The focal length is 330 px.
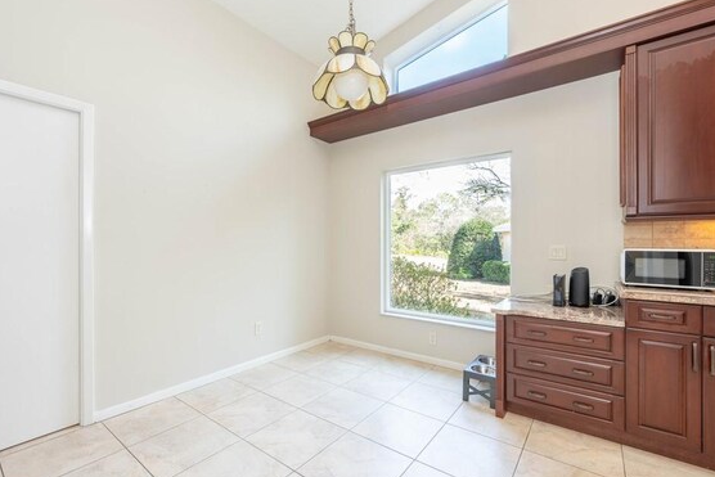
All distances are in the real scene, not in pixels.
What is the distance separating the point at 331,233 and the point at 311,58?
7.19ft

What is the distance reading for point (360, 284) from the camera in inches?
164

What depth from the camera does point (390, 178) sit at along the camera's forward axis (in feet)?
13.3

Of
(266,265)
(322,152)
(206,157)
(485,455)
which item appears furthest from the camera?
(322,152)

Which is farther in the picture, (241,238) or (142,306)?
(241,238)

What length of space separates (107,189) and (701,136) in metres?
4.02

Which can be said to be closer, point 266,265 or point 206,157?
point 206,157

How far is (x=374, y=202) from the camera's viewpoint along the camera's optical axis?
4.04 metres

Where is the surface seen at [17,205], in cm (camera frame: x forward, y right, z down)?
(214, -221, -22)

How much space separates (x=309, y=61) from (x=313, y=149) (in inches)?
42.6

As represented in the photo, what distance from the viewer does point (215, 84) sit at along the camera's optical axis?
3181 millimetres

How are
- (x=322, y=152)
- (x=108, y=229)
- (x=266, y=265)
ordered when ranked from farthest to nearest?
(x=322, y=152) > (x=266, y=265) > (x=108, y=229)

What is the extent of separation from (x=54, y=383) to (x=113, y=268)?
0.86 metres

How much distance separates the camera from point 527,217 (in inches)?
117

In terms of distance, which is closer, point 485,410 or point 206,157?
point 485,410

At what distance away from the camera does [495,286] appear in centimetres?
324

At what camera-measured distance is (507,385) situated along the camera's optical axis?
2.46 m

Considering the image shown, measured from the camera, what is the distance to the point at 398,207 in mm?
4016

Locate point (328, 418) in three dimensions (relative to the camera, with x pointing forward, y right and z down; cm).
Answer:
(244, -22, 135)

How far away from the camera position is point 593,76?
105 inches

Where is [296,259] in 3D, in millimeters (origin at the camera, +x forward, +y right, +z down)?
(4015, -746, 254)

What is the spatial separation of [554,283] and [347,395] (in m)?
1.91

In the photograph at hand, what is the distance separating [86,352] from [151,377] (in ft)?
1.77
